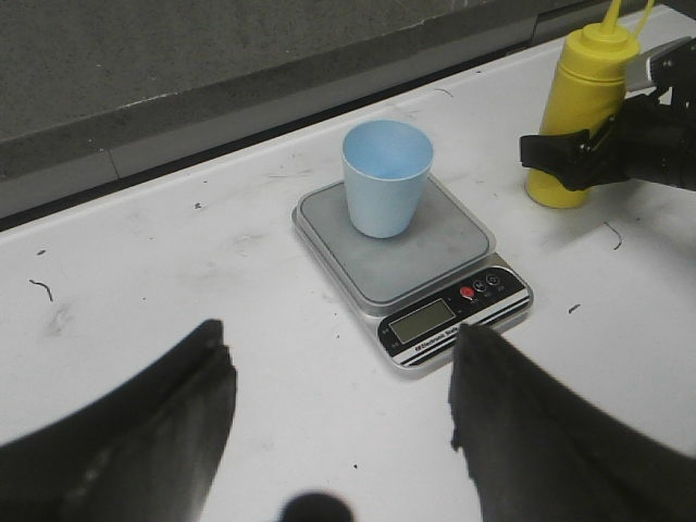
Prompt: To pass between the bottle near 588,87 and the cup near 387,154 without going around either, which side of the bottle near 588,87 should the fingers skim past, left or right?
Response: left

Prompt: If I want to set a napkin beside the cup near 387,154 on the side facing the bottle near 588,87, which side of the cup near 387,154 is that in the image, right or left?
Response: right

